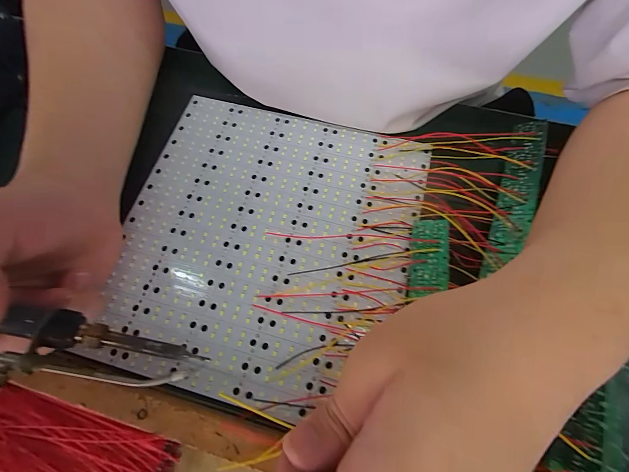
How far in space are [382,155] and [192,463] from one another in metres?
0.263

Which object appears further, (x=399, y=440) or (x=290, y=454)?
(x=290, y=454)

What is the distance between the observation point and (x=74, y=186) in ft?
0.701

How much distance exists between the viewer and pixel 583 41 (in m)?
0.229

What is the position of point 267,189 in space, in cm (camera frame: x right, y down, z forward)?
(-4.0, -3.9, 27.5)

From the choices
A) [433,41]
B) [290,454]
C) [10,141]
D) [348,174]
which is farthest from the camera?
[10,141]

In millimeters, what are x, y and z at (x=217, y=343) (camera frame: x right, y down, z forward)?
(-68, 76, 227)

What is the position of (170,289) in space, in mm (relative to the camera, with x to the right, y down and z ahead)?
(-108, 40, 244)

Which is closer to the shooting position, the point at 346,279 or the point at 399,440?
the point at 399,440

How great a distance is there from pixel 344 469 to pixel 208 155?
255mm

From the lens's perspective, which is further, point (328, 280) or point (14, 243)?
point (328, 280)

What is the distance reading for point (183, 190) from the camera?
277 millimetres

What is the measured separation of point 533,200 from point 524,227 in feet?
0.082

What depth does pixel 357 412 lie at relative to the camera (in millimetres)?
135

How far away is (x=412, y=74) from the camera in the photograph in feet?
0.825

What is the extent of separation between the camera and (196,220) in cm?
26.5

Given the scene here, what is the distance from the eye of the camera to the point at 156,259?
254 mm

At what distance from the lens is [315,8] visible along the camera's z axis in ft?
0.803

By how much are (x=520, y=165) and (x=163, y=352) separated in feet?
0.942

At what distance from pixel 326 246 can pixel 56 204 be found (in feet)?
0.578

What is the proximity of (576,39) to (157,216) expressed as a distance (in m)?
0.346

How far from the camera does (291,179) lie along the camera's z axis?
10.97 inches

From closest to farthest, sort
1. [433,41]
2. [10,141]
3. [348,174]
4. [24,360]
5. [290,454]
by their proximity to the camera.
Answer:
[290,454]
[24,360]
[433,41]
[348,174]
[10,141]
